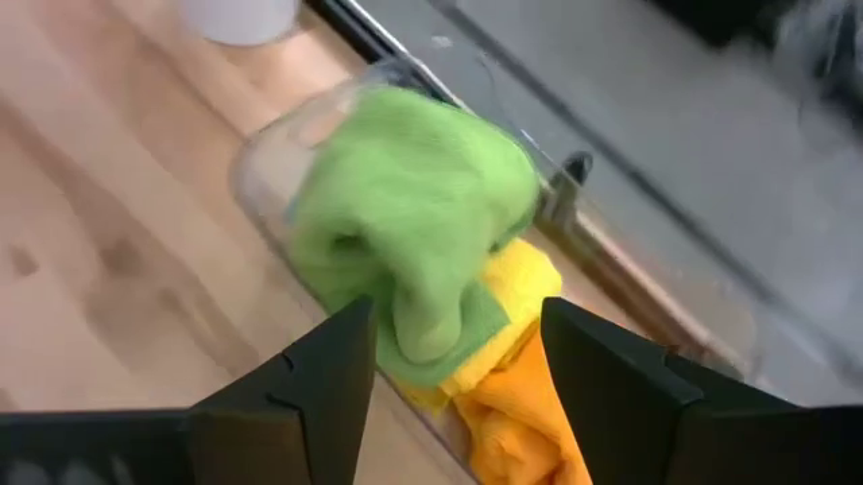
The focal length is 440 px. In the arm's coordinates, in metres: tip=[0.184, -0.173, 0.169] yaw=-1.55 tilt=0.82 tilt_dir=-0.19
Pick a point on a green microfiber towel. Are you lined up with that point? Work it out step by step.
Green microfiber towel: pixel (418, 196)
Going straight down, the gripper lands at: (409, 371)
Error right in the image ≈ -0.004 m
Error up in the image ≈ 0.064 m
Image right, in the arm's axes = (cos(yaw), sin(yaw)) = (cos(-1.55), sin(-1.55)) = (0.021, -1.000)
Image up, in the arm's axes = (-sin(yaw), cos(yaw)) = (1.000, 0.021)
Move = error right × image right + error up × image up = -0.004 × (0.021, -1.000) + 0.064 × (1.000, 0.021) = (0.064, 0.005) m
New position = tip + move = (0.184, -0.173) + (0.064, 0.005) = (0.248, -0.168) m
Distance to move = √(0.064² + 0.005²) = 0.064 m
Lined up (within 0.02 m)? 0.064 ≥ 0.02, so no
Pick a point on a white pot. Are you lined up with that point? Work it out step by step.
White pot: pixel (237, 22)
Going straight down, the gripper lands at: (409, 371)
Error right in the image ≈ -0.126 m
Error up in the image ≈ 0.265 m
Image right, in the arm's axes = (cos(yaw), sin(yaw)) = (cos(-1.55), sin(-1.55)) = (0.021, -1.000)
Image up, in the arm's axes = (-sin(yaw), cos(yaw)) = (1.000, 0.021)
Move = error right × image right + error up × image up = -0.126 × (0.021, -1.000) + 0.265 × (1.000, 0.021) = (0.262, 0.132) m
New position = tip + move = (0.184, -0.173) + (0.262, 0.132) = (0.446, -0.041) m
Distance to move = √(0.262² + 0.132²) = 0.293 m
Lined up (within 0.02 m)? 0.293 ≥ 0.02, so no
